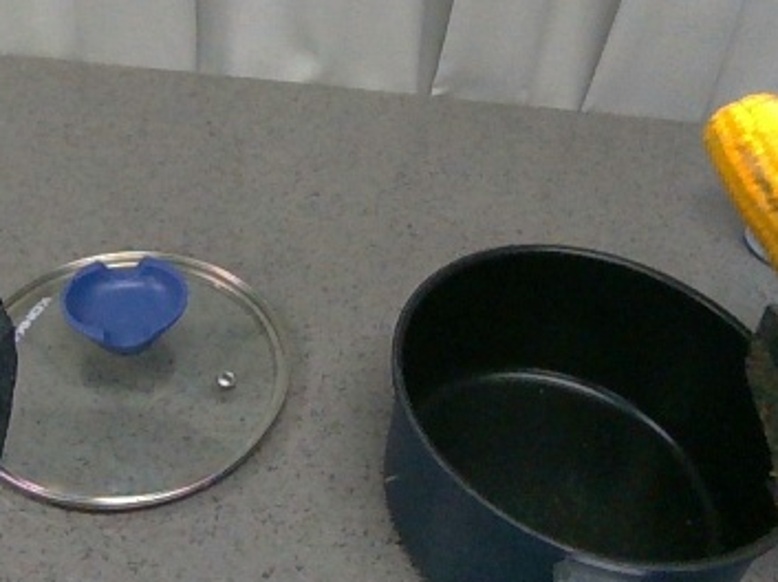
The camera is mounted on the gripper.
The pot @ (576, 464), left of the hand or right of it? Right, no doubt.
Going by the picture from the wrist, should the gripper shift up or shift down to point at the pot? Camera frame says down.
